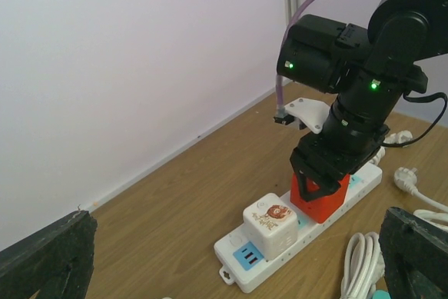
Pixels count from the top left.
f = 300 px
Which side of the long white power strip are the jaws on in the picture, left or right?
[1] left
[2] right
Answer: 1
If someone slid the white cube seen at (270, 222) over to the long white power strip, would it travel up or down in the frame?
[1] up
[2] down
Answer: 2
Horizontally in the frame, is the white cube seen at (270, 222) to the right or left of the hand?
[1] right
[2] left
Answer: 1
